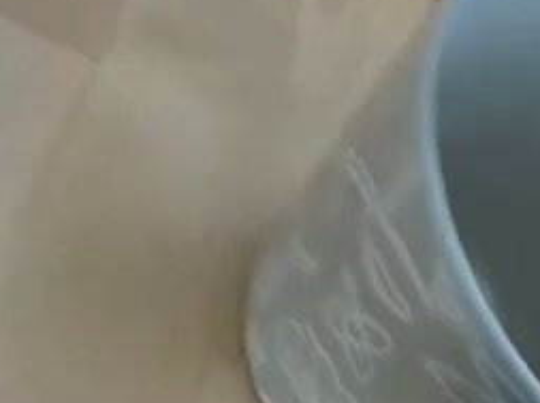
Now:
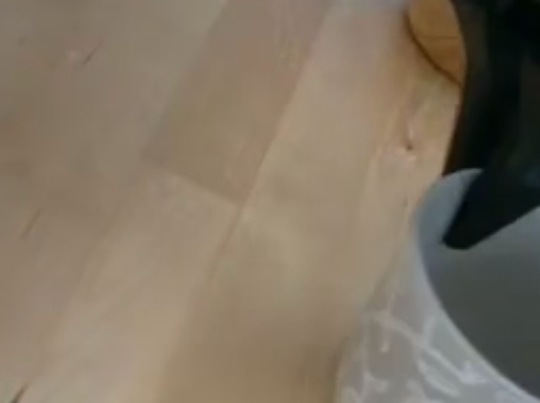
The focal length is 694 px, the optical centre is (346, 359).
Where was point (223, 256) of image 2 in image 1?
[70, 145]
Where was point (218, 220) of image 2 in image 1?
[59, 83]
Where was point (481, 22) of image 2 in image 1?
moved
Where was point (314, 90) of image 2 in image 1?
out of view
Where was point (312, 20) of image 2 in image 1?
out of view
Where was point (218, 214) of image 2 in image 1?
[58, 72]
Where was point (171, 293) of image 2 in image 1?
out of view
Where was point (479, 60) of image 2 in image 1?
moved
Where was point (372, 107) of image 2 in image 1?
out of view
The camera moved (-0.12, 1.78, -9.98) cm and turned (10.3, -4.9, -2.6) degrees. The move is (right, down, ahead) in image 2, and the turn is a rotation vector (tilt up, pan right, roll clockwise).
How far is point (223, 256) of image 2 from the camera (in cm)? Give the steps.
In image 1: (70, 145)
Lens distortion: small
Without the rotation = (70, 145) rotated by (-10.3, 4.9, 2.6) degrees = (152, 270)
Disparity in x = 152 - 223 = -71 px
Pixels from centre = 152 - 346 = -194 px
Depth = (focal length · move right - pixels from centre · move ahead) / disparity = (694 · (-0.12) - (-194) · (-9.98)) / (-71) = (-83.28 - 1936.12) / (-71) = -2019.4 / (-71) = 28.4 cm
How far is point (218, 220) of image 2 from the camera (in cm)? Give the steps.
In image 1: (59, 83)
Lens distortion: small
Without the rotation = (59, 83) rotated by (-10.3, 4.9, 2.6) degrees = (148, 215)
Disparity in x = 148 - 218 = -70 px
Pixels from centre = 148 - 346 = -198 px
Depth = (focal length · move right - pixels from centre · move ahead) / disparity = (694 · (-0.12) - (-198) · (-9.98)) / (-70) = (-83.28 - 1976.04) / (-70) = -2059.32 / (-70) = 29.4 cm
